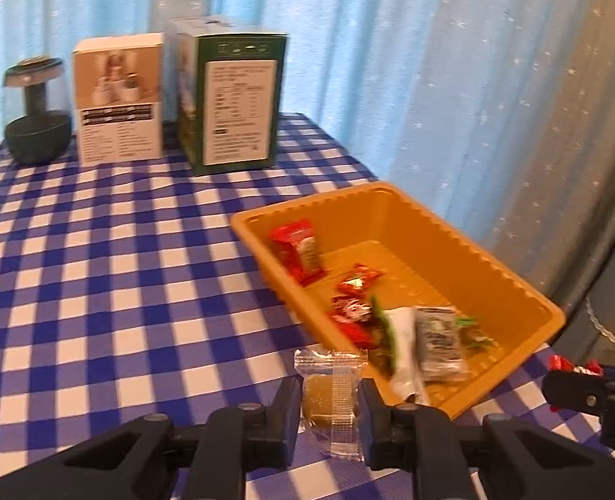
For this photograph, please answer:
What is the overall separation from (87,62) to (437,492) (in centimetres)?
64.5

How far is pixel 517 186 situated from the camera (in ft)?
3.76

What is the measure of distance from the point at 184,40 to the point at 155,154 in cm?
18.6

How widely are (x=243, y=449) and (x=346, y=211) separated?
0.42 meters

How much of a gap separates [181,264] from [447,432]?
1.307 feet

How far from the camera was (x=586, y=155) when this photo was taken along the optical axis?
3.291ft

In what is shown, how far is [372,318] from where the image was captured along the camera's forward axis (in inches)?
14.99

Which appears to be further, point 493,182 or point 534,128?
point 493,182

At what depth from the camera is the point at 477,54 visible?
0.84m

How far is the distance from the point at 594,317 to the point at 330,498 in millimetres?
1197

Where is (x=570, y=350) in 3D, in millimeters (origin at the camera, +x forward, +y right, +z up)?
(1170, 850, -311)

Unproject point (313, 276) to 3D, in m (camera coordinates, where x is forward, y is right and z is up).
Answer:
(0.444, 0.006, -0.027)

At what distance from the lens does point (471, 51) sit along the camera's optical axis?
0.83 m

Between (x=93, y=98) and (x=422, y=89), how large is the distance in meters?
0.69

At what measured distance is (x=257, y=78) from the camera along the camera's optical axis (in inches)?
21.53

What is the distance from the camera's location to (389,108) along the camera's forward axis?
935 mm

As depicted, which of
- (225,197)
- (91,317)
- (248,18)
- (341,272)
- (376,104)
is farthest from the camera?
(376,104)

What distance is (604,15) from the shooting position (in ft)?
2.63

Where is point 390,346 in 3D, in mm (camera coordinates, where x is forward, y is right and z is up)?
(353, 70, -81)

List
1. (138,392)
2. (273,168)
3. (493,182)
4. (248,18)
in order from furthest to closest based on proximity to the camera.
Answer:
1. (493,182)
2. (248,18)
3. (273,168)
4. (138,392)

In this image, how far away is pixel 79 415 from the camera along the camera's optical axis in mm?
284

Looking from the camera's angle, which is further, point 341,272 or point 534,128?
point 534,128

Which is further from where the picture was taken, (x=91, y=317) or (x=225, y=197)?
(x=225, y=197)
